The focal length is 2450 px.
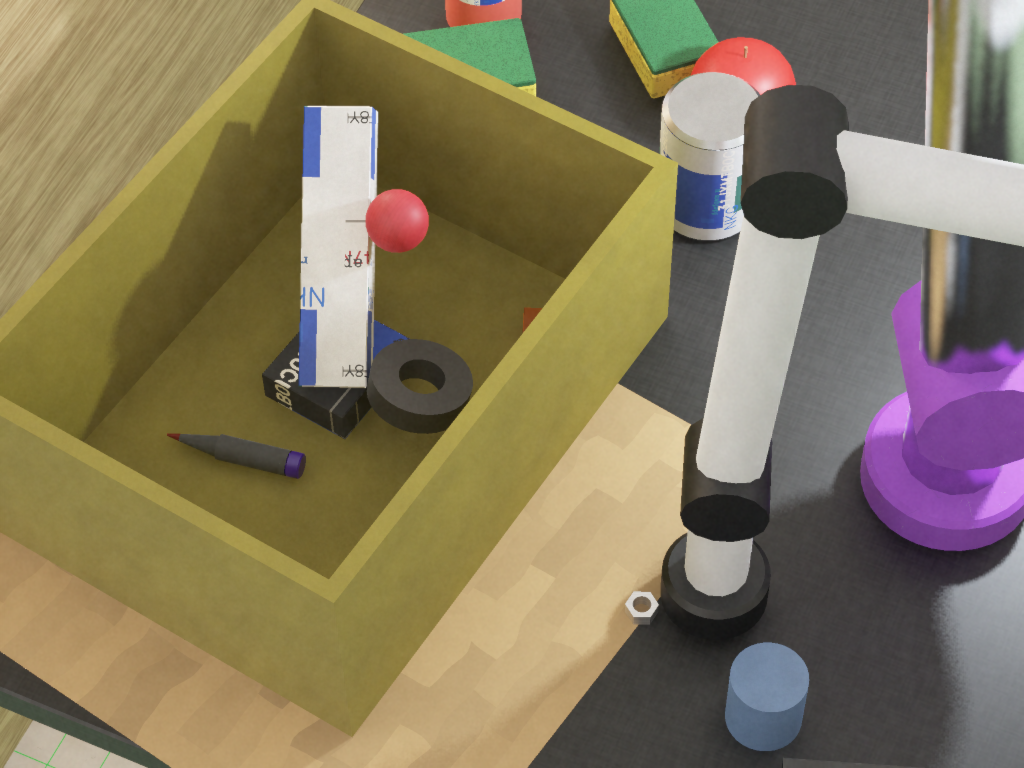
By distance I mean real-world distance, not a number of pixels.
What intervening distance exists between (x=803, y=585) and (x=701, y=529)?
0.15 meters

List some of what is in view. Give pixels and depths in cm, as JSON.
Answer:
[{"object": "ball", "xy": [396, 221], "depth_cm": 163.4}, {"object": "can", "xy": [707, 152], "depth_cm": 172.5}]

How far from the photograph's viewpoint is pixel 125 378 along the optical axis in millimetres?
1720

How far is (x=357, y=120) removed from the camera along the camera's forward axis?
1.66m

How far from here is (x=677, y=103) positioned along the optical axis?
68.61 inches

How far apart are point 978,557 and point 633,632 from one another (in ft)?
0.79

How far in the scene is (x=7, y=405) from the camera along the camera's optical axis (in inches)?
59.94

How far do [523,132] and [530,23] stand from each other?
27.9 centimetres

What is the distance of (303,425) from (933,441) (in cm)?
44.3

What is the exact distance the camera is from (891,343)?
5.755 ft

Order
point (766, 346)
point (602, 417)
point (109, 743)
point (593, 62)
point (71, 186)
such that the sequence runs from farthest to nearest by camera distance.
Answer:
point (71, 186) → point (593, 62) → point (602, 417) → point (109, 743) → point (766, 346)

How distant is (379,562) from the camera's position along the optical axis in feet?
4.84

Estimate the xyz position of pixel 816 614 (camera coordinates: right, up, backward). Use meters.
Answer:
(0.202, -0.153, -1.625)

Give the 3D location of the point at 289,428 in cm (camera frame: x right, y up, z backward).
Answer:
(-15.6, -3.1, -171.3)

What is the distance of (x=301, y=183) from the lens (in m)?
1.82

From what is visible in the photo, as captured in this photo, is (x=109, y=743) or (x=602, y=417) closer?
(x=109, y=743)

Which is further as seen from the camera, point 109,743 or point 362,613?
point 109,743

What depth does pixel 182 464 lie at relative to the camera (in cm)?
169.6
